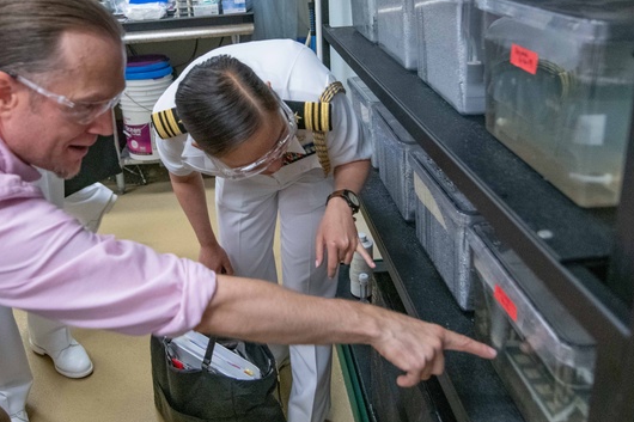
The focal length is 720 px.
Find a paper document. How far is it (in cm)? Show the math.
Position in the image: (219, 358)
Endpoints: (171, 340), (260, 375)
Size in pixels = √((260 − 171)² + (375 − 340)²) = 96 px
Real size ≈ 24.7 cm
Distance = focal length × real size ÷ size in pixels = 720 × 24.7 ÷ 96 = 185.2 cm
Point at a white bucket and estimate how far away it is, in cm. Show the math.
Position in the image: (140, 115)
Endpoints: (136, 159), (146, 79)
Size in pixels = √((146 − 136)² + (159 − 79)²) = 81 px
Real size ≈ 36.6 cm
Distance = focal length × real size ÷ size in pixels = 720 × 36.6 ÷ 81 = 325.3 cm
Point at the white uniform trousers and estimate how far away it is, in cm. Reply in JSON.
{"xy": [298, 267], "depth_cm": 193.3}
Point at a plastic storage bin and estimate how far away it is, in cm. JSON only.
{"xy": [534, 348], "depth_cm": 116.8}
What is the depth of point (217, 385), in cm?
180.5
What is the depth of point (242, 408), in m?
1.818
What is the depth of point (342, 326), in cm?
114.4
